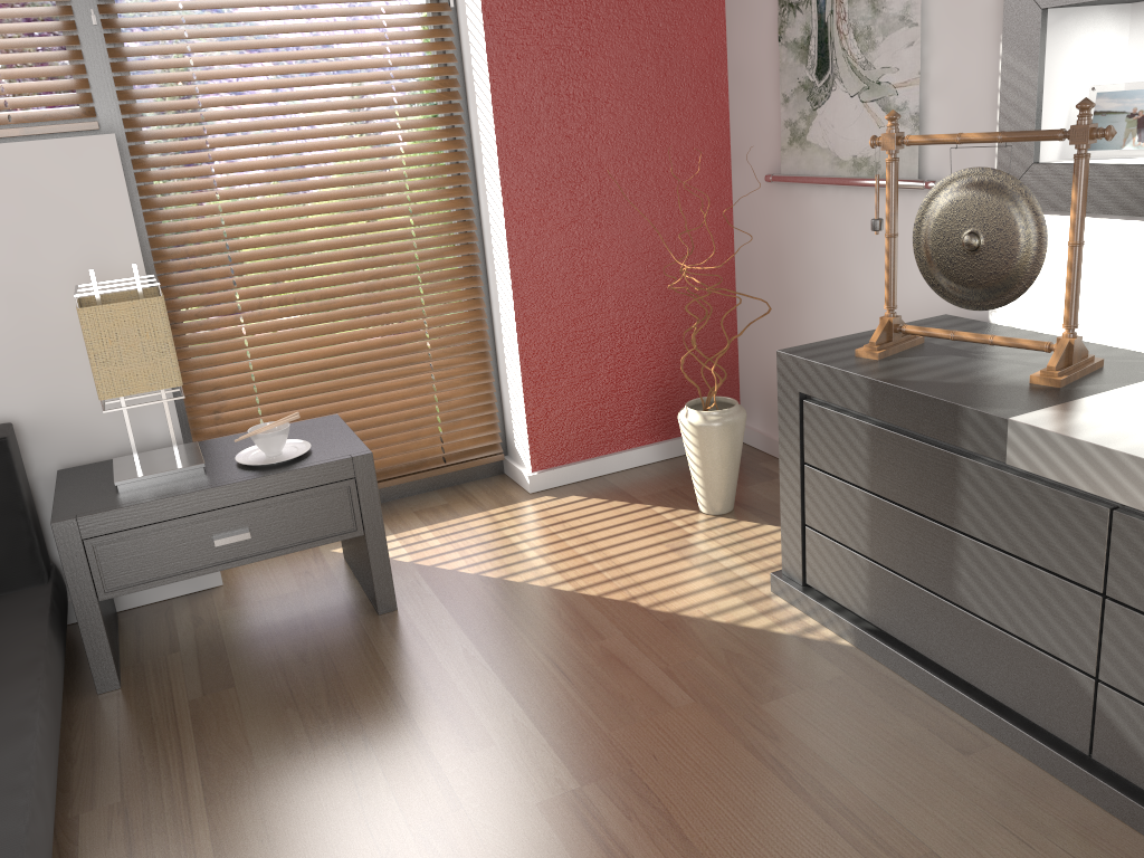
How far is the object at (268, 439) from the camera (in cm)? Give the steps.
Edge pixels: (250, 436), (288, 436)
Actual size ≈ 9.3 cm
Apparent size = 288 − 250 = 38 px
Focal length ≈ 990 px
Depth = focal length × actual size / apparent size = 990 × 9.3 / 38 = 242.3 cm
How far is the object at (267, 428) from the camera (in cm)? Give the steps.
Edge pixels: (234, 440), (299, 418)
Actual size ≈ 16.5 cm
Apparent size = √((299 − 234)² + (440 − 418)²) = 69 px
Depth = focal length × actual size / apparent size = 990 × 16.5 / 69 = 236.7 cm
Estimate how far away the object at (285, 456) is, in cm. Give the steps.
Edge pixels: (235, 460), (311, 446)
Actual size ≈ 18.8 cm
Apparent size = √((311 − 235)² + (460 − 446)²) = 77 px
Depth = focal length × actual size / apparent size = 990 × 18.8 / 77 = 241.7 cm
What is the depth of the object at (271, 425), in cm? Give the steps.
Edge pixels: (234, 440), (299, 418)
Actual size ≈ 16.6 cm
Apparent size = √((299 − 234)² + (440 − 418)²) = 69 px
Depth = focal length × actual size / apparent size = 990 × 16.6 / 69 = 238.2 cm
